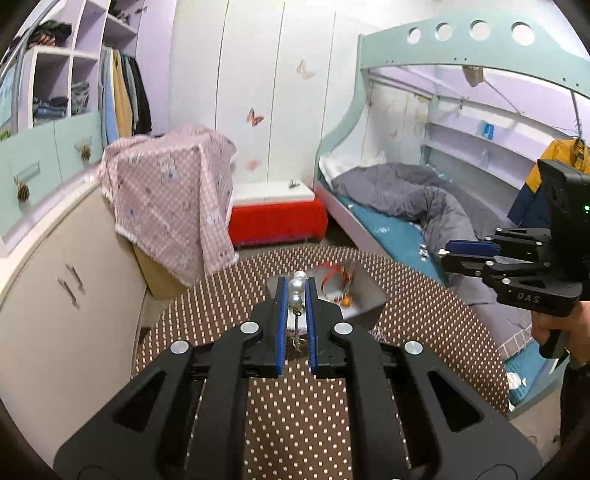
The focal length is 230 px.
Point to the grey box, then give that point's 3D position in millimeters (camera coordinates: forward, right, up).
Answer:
[363,297], at (323, 103, -104)

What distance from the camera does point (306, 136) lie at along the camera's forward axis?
1.622 meters

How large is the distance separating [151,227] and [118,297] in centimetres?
35.6

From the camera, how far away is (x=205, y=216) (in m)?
0.873

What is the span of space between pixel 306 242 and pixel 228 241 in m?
0.825

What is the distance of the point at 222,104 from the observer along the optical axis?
133.1 centimetres

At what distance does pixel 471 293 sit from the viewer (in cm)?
59.8

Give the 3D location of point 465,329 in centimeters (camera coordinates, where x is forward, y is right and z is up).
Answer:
(28.6, 29.6, -17.6)

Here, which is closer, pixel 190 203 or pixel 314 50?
pixel 190 203

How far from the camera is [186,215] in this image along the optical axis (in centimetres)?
89.3

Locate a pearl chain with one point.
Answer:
[297, 286]

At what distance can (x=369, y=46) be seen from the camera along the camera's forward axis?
1.199 metres

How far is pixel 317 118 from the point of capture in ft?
5.143

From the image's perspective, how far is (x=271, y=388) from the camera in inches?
8.72

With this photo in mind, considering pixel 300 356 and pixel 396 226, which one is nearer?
pixel 300 356

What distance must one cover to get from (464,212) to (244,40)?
1.681 m

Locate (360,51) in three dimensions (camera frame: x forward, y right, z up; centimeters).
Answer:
(131.0, 49.6, 135.5)

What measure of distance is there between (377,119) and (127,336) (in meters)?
2.231

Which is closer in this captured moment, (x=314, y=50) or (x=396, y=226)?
(x=396, y=226)
